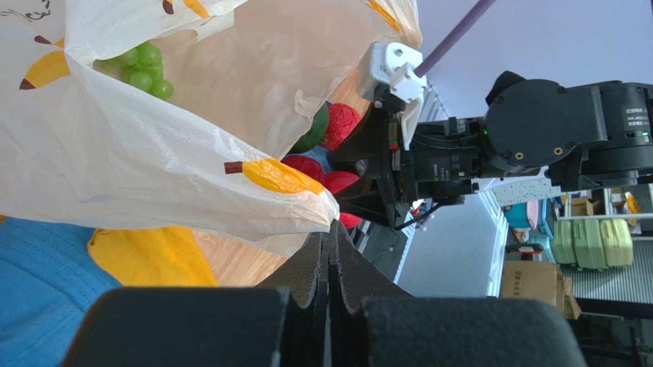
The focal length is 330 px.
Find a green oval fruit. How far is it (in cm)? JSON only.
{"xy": [314, 139], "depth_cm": 41.4}
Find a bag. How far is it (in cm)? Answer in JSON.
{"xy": [125, 161], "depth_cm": 15.9}
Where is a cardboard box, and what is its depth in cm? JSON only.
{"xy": [533, 281], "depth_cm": 287.8}
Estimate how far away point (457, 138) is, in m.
0.287
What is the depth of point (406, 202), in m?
0.319
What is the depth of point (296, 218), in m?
0.151
